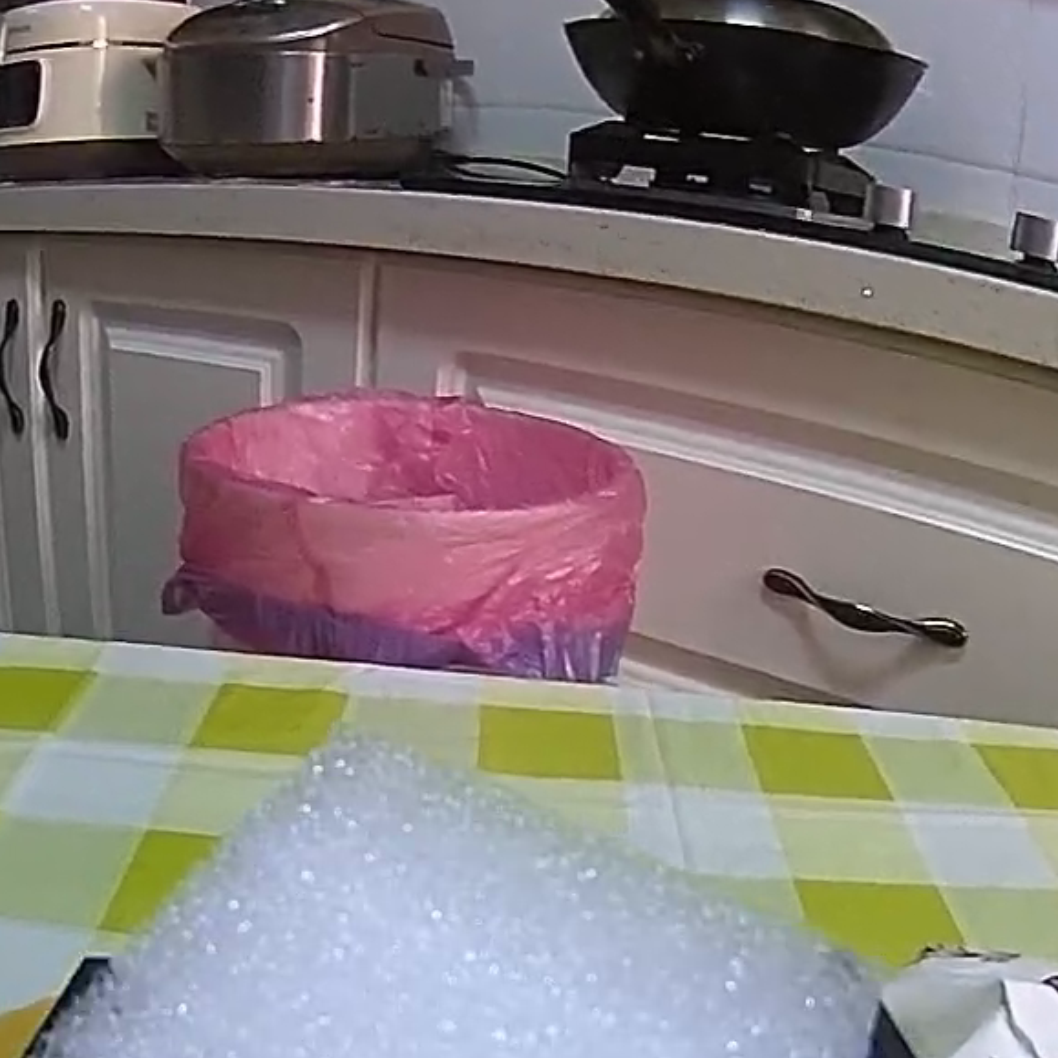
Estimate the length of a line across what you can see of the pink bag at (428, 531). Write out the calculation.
Physical size ≈ 22.6 cm
Endpoints: (183, 509), (640, 550)
Size in the image = √((640 − 183)² + (550 − 509)²) = 459 px
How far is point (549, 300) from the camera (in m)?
0.684
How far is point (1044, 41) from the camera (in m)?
0.893
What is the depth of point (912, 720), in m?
0.500
